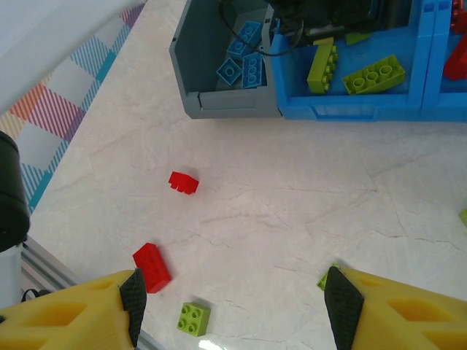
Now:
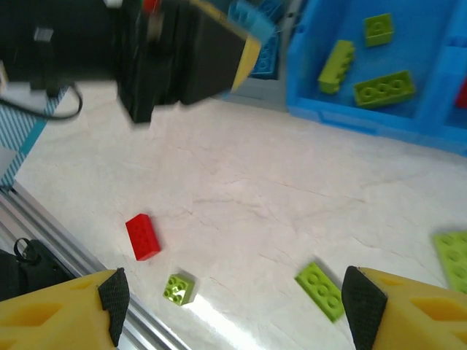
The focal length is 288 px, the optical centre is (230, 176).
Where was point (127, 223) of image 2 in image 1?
[134, 255]
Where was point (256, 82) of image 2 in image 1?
[246, 92]
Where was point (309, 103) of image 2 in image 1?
[301, 100]
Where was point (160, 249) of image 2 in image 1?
[170, 279]
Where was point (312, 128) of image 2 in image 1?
[310, 129]
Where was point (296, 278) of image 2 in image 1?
[320, 285]
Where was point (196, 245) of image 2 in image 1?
[208, 268]
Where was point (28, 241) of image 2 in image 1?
[36, 292]
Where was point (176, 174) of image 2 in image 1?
[180, 199]
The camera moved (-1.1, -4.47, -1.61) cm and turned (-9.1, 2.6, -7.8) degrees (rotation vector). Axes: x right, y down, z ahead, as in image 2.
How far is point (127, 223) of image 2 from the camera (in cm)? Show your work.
Match in image 1: (134, 255)
Lens distortion: small
Corrected for the turn = (134, 255) rotated by (9.1, -2.6, 7.8) degrees = (115, 194)
Parallax in y = 194 − 223 = -29 px
Pixels from centre = 194 − 176 = 18 px
Depth = (focal length × move down − pixels from centre × move ahead) ÷ parallax = (288 × (-4.47) − 18 × (-1.61)) ÷ (-29) = (-1287.36 − (-28.98)) ÷ (-29) = -1258.38 ÷ (-29) = 43.4 cm
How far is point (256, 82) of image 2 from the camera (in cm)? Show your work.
Match in image 1: (246, 92)
Lens distortion: small
Corrected for the turn = (246, 92) rotated by (9.1, -2.6, 7.8) degrees = (249, 42)
Parallax in y = 42 − 82 = -40 px
Pixels from centre = 42 − 176 = -134 px
Depth = (focal length × move down − pixels from centre × move ahead) ÷ parallax = (288 × (-4.47) − (-134) × (-1.61)) ÷ (-40) = (-1287.36 − 215.74) ÷ (-40) = -1503.1 ÷ (-40) = 37.6 cm
